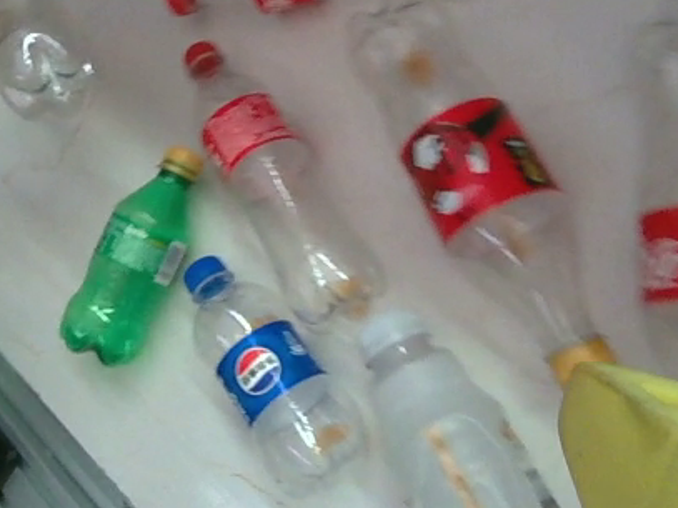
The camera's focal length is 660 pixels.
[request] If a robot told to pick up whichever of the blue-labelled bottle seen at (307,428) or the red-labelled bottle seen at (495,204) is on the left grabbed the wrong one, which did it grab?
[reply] The red-labelled bottle
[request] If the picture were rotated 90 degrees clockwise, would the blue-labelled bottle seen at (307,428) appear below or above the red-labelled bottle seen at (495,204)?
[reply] Above
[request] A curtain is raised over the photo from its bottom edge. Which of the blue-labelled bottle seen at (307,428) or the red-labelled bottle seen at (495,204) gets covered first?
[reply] The blue-labelled bottle
